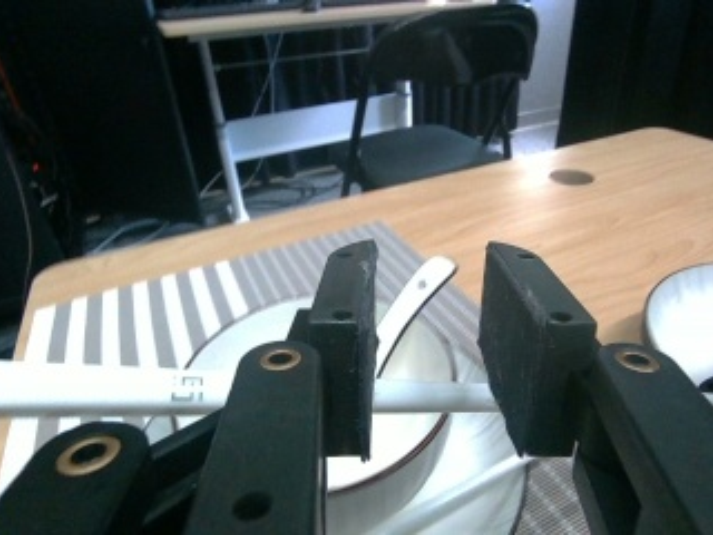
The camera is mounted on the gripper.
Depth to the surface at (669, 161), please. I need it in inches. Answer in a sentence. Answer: Relative to the camera, the surface at (669, 161) sits at a depth of 22.2 inches.
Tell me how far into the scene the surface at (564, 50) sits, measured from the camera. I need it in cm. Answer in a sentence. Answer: From the lens, the surface at (564, 50) is about 257.9 centimeters away.
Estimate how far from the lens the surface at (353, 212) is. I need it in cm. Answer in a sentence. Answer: Along the camera's viewing axis, the surface at (353, 212) is 50.4 centimeters out.
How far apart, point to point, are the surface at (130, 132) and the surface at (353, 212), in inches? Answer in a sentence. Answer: The direct distance between the surface at (130, 132) and the surface at (353, 212) works out to 53.8 inches.
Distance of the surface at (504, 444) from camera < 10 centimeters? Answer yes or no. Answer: no
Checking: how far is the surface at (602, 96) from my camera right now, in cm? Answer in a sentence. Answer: Along the camera's viewing axis, the surface at (602, 96) is 143.5 centimeters out.
